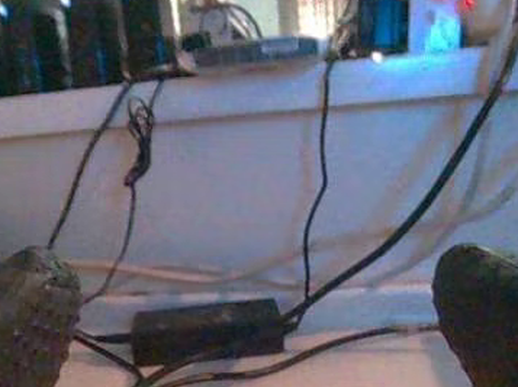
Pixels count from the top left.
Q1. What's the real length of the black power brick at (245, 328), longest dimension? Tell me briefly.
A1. close to 131 millimetres

